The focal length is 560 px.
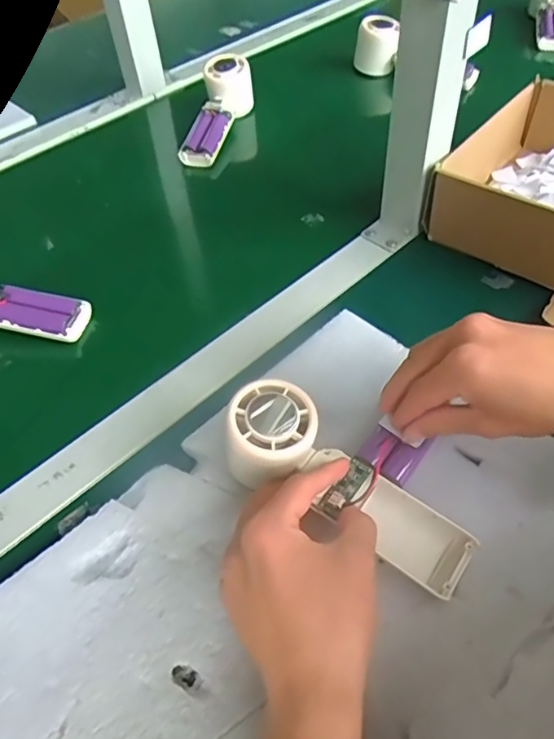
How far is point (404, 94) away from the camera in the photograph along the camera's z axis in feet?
1.450

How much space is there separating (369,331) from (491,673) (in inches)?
9.64

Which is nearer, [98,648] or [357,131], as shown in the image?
[98,648]

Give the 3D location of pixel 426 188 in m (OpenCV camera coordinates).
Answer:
(0.131, -0.158, 0.491)

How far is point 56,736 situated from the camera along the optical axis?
11.21 inches

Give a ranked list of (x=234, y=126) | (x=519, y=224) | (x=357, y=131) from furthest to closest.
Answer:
(x=357, y=131) → (x=234, y=126) → (x=519, y=224)

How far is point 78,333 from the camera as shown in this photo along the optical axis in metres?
0.475

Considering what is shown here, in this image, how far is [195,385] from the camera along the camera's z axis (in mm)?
433

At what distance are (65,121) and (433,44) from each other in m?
0.494

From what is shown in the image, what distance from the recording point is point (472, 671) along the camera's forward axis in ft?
0.964

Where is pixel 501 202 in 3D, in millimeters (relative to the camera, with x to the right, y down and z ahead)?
(180, -133, 448)

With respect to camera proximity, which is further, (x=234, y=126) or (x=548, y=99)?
(x=234, y=126)

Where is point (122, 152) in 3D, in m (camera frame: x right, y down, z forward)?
(-0.208, -0.293, 0.755)

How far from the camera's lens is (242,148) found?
0.736 meters

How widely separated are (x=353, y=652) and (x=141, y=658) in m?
0.129

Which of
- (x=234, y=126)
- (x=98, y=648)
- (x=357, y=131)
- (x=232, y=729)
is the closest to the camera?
(x=232, y=729)

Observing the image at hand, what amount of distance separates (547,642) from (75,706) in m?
0.252

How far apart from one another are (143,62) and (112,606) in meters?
0.675

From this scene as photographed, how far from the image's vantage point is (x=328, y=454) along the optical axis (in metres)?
0.351

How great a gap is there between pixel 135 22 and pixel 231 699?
2.432ft

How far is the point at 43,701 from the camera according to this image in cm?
29.5

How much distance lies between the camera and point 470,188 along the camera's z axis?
1.504 feet
